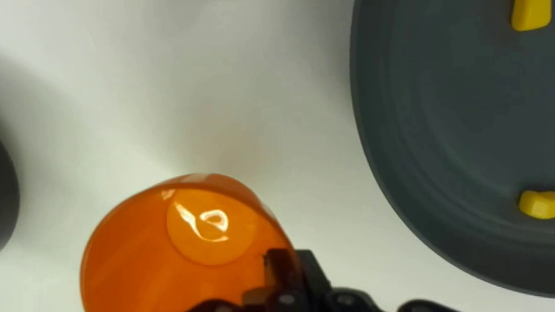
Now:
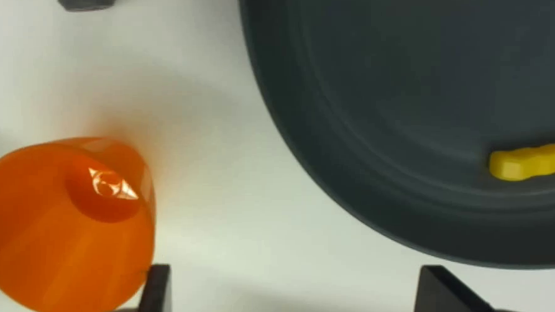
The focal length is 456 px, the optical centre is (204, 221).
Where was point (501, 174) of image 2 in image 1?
[530, 210]
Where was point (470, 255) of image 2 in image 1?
[494, 276]
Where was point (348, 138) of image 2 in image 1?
[408, 156]
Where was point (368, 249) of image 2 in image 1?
[391, 261]
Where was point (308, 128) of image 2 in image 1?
[382, 142]
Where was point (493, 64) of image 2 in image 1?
[537, 114]
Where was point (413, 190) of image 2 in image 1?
[454, 212]
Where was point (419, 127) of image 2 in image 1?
[466, 157]
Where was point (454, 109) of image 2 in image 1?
[498, 147]
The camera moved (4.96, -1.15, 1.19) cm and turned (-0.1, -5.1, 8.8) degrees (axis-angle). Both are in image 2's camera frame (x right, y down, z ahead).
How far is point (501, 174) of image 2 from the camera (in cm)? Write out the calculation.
In image 1: (530, 210)
Lens distortion: small
Corrected for the turn = (530, 210) rotated by (0.1, 5.1, -8.8) degrees = (589, 152)
Disparity in x = 589 - 501 = 88 px
Pixels from centre = 589 - 204 = 385 px
Depth = (focal length * move right - pixels from centre * move ahead) / disparity = (456 * 4.96 - 385 * 1.19) / 88 = (2261.76 - 458.15) / 88 = 1803.61 / 88 = 20.5 cm
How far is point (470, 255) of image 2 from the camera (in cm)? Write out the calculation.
In image 1: (494, 276)
Lens distortion: small
Corrected for the turn = (494, 276) rotated by (0.1, 5.1, -8.8) degrees = (560, 228)
Disparity in x = 560 - 470 = 90 px
Pixels from centre = 560 - 204 = 356 px
Depth = (focal length * move right - pixels from centre * move ahead) / disparity = (456 * 4.96 - 356 * 1.19) / 90 = (2261.76 - 423.64) / 90 = 1838.12 / 90 = 20.4 cm
